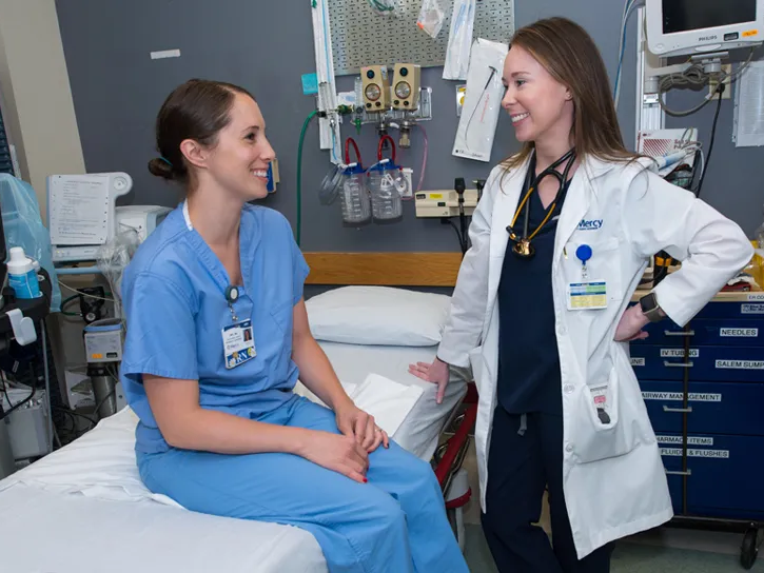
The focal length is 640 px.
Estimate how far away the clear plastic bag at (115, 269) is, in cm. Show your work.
Opposite edges: (137, 230), (115, 316)
True size ≈ 37.7 cm
Apparent size = √((137 − 115)² + (316 − 230)²) = 89 px
Distance from the camera = focal length × true size / apparent size = 640 × 37.7 / 89 = 271.1 cm
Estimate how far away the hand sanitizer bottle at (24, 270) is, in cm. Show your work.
Opposite edges: (18, 246), (27, 299)
True size ≈ 16.6 cm
Apparent size = √((27 − 18)² + (299 − 246)²) = 54 px
Distance from the camera = focal length × true size / apparent size = 640 × 16.6 / 54 = 196.7 cm
